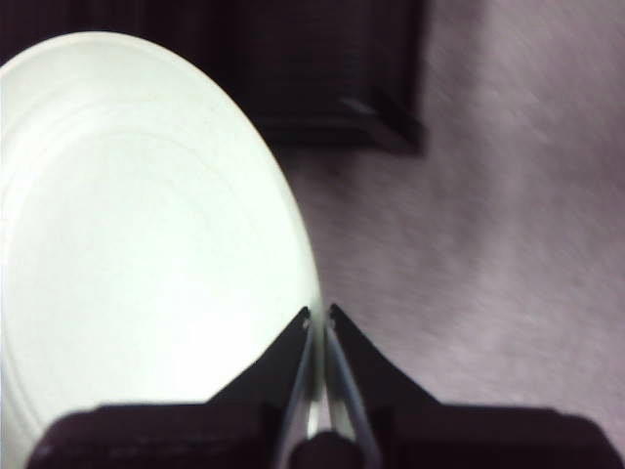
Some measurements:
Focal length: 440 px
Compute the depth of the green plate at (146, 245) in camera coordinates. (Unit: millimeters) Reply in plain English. The green plate at (146, 245) sits 168 millimeters from the camera.
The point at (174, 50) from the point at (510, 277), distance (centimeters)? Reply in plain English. The distance of the point at (174, 50) from the point at (510, 277) is about 20.3 centimeters.
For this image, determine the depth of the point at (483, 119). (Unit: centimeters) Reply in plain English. From the lens, the point at (483, 119) is about 20.6 centimeters away.
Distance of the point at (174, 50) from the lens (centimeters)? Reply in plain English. In this image, the depth of the point at (174, 50) is roughly 23.3 centimeters.
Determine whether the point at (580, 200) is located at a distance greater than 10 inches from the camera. no
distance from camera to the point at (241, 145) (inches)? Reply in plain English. The distance between the lens and the point at (241, 145) is 6.0 inches.
